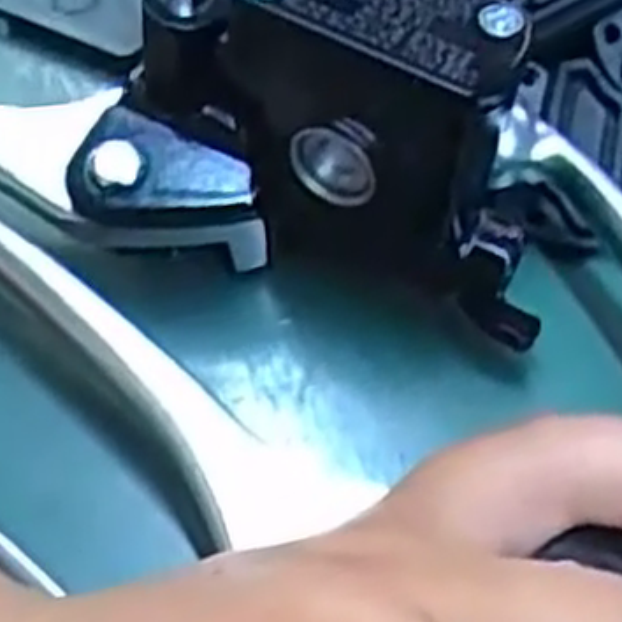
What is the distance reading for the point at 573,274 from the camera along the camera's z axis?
11.06 inches

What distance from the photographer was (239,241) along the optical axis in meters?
0.265

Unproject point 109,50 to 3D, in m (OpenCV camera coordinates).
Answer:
(-0.048, -0.062, 0.301)

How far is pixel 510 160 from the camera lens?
25.6 cm

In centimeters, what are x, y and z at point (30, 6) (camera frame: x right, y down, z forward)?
(-6.9, -7.5, 31.0)

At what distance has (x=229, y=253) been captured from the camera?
27.3 centimetres

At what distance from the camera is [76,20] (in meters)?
0.306

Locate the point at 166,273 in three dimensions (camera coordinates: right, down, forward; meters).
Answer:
(-0.031, -0.008, 0.276)

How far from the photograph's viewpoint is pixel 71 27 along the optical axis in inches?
12.03

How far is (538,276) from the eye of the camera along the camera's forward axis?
28.2cm

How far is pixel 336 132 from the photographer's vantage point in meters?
0.227

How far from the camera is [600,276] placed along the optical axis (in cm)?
27.9

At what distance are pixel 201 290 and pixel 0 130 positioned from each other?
0.055 metres
